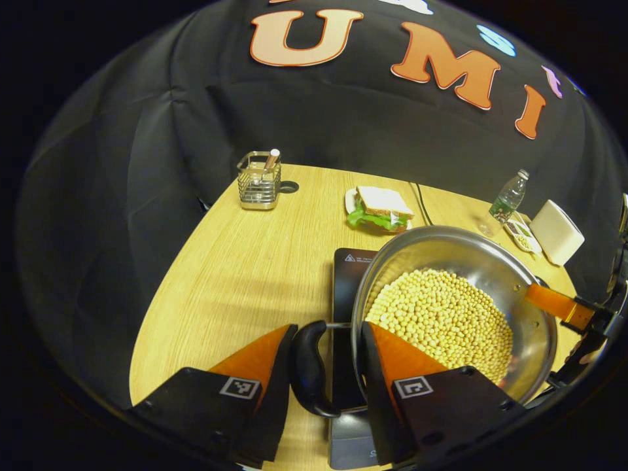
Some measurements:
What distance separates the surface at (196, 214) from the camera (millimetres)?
684 mm.
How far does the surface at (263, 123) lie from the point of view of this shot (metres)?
0.532 m.
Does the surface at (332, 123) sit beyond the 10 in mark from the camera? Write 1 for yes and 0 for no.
1
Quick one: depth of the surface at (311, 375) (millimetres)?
84 mm.
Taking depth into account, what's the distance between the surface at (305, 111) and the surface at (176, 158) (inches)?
17.1 in.
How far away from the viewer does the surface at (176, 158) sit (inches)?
20.8 in.
